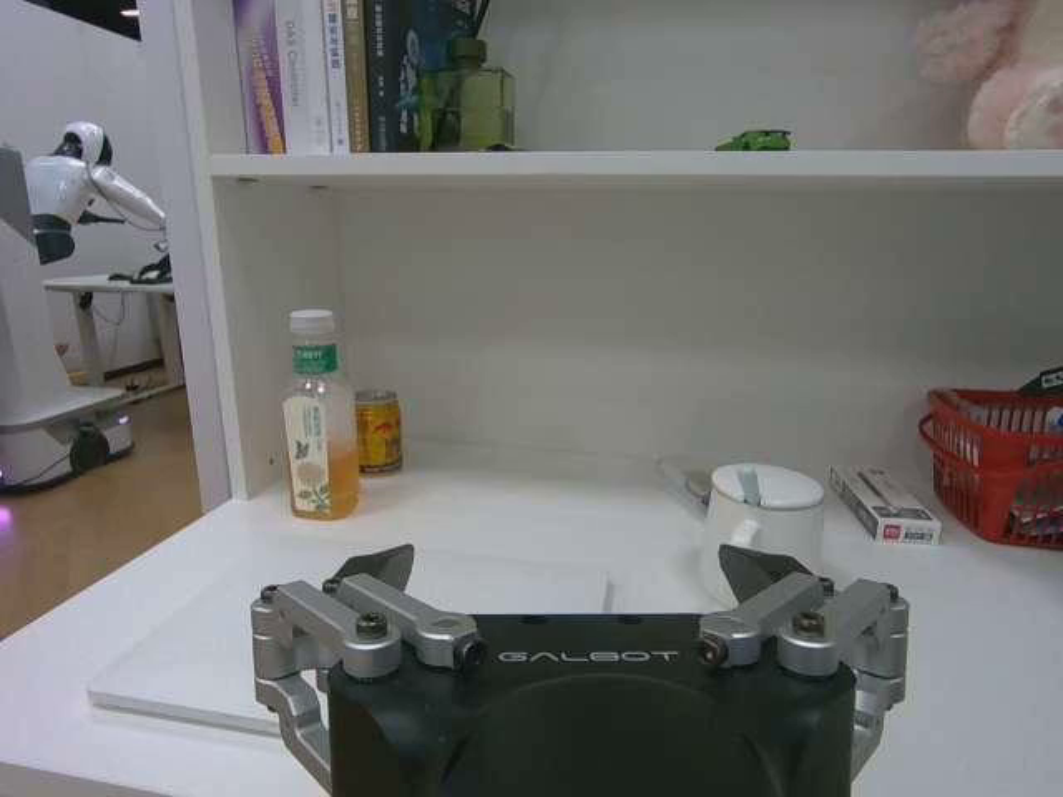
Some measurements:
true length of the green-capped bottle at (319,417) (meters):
0.21
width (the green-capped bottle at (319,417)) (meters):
0.07
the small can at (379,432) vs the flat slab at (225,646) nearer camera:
flat slab
